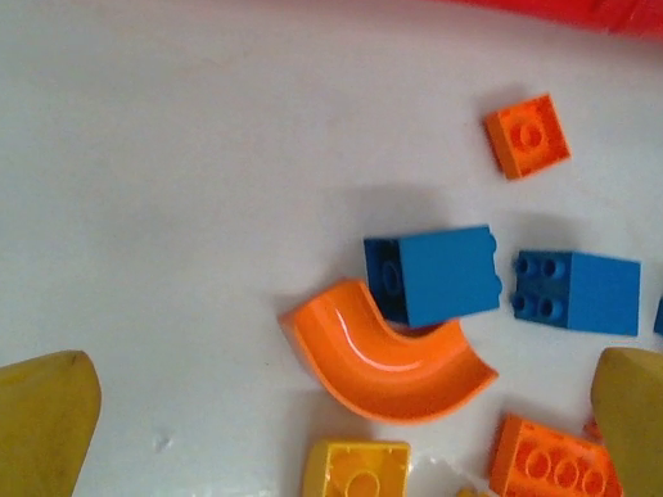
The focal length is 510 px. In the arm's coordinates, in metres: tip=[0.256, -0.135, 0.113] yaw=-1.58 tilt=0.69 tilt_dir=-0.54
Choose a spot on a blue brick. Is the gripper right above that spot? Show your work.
Blue brick: pixel (432, 272)
Spot straight below the gripper: (242, 318)
Gap right in the picture ≈ 0.061 m
Gap up in the picture ≈ 0.017 m
Picture right, in the arm's axes = (cos(yaw), sin(yaw)) = (cos(-1.58), sin(-1.58)) = (-0.009, -1.000)
Picture up, in the arm's axes = (-sin(yaw), cos(yaw)) = (1.000, -0.009)
Move = gap right × picture right + gap up × picture up = 0.061 × (-0.009, -1.000) + 0.017 × (1.000, -0.009) = (0.016, -0.061) m
New position = tip + move = (0.256, -0.135) + (0.016, -0.061) = (0.272, -0.196) m
Length of the move = √(0.016² + (-0.061)²) = 0.063 m
Lined up (within 0.02 m)? 0.063 ≥ 0.02, so no
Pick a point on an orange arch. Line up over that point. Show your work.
Orange arch: pixel (380, 362)
Spot straight below the gripper: (242, 318)
Gap right in the picture ≈ 0.049 m
Gap up in the picture ≈ -0.018 m
Picture right, in the arm's axes = (cos(yaw), sin(yaw)) = (cos(-1.58), sin(-1.58)) = (-0.009, -1.000)
Picture up, in the arm's axes = (-sin(yaw), cos(yaw)) = (1.000, -0.009)
Move = gap right × picture right + gap up × picture up = 0.049 × (-0.009, -1.000) + (-0.018) × (1.000, -0.009) = (-0.018, -0.049) m
New position = tip + move = (0.256, -0.135) + (-0.018, -0.049) = (0.238, -0.184) m
Length of the move = √((-0.018)² + (-0.049)²) = 0.052 m
Lined up to begin with (within 0.02 m)? 0.052 ≥ 0.02, so no
